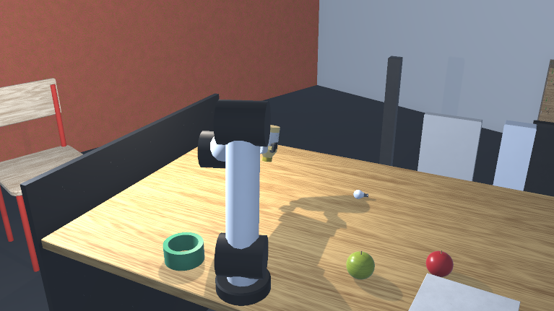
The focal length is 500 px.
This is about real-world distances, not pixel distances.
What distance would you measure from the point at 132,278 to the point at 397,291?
64.3 cm

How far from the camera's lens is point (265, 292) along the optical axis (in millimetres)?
1136

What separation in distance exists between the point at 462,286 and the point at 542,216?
501 mm

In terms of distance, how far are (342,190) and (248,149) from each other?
0.650 m

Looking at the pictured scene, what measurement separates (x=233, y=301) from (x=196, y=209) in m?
0.459

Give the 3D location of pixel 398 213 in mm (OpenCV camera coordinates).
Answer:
(360, 172, 1493)

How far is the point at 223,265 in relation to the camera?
1.098m

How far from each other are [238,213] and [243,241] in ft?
0.208

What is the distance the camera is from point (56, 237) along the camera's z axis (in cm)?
138.0

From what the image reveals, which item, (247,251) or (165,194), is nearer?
(247,251)

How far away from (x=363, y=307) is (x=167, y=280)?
0.464m

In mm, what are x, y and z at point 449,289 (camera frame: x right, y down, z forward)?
(390, 304, 1135)

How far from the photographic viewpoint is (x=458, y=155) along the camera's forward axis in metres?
2.776

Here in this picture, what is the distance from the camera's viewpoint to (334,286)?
46.60 inches

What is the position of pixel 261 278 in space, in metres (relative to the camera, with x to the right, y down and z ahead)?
(-0.034, 0.274, 1.117)

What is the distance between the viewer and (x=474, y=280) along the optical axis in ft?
3.940

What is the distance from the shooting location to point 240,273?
1.103m

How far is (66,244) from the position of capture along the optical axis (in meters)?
1.351

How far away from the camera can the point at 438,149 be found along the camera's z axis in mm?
2815
